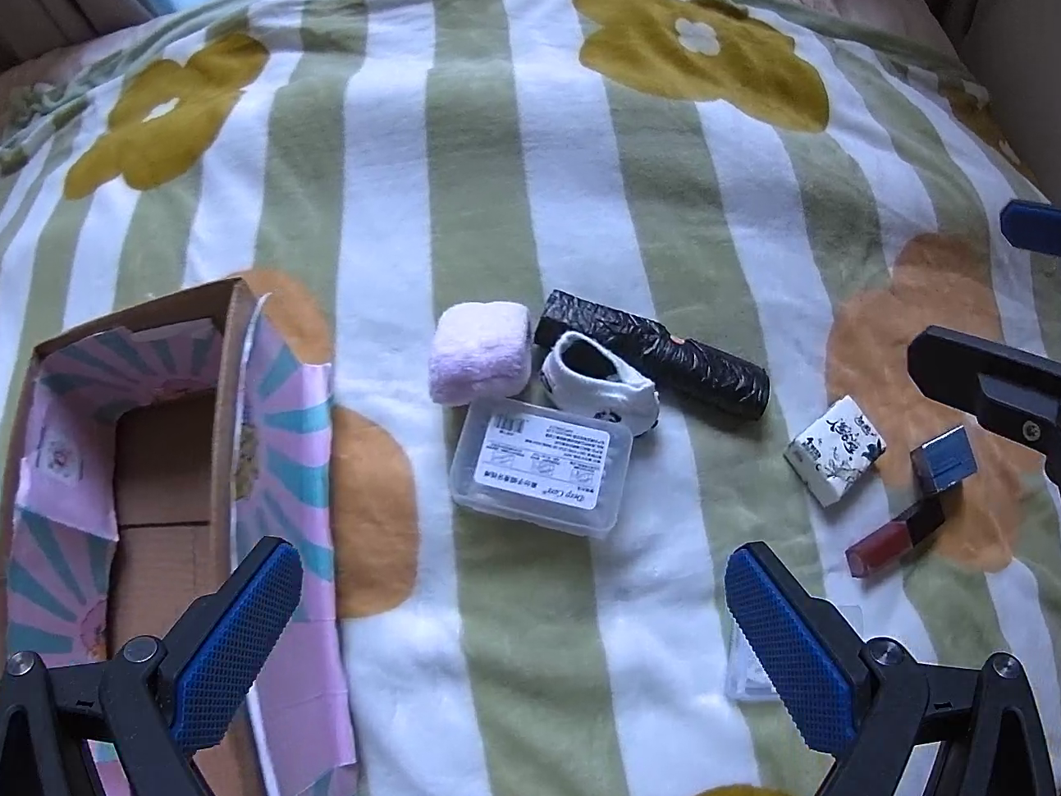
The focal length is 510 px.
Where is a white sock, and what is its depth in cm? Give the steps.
Pixel: (602, 387)
Opposite edges: (546, 354), (653, 426)
Apparent size = √((653 - 546)² + (426 - 354)²) = 129 px
Physical size ≈ 7.0 cm
Distance = focal length · physical size / apparent size = 510 · 7.0 / 129 = 27.7 cm
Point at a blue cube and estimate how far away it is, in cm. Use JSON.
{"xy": [943, 457], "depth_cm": 24.0}
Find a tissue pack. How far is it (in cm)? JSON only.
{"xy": [836, 450], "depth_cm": 25.9}
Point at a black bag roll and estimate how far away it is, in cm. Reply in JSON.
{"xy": [656, 363], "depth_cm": 28.1}
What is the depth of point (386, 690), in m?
0.23
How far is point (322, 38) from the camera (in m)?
0.39
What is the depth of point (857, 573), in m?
0.25
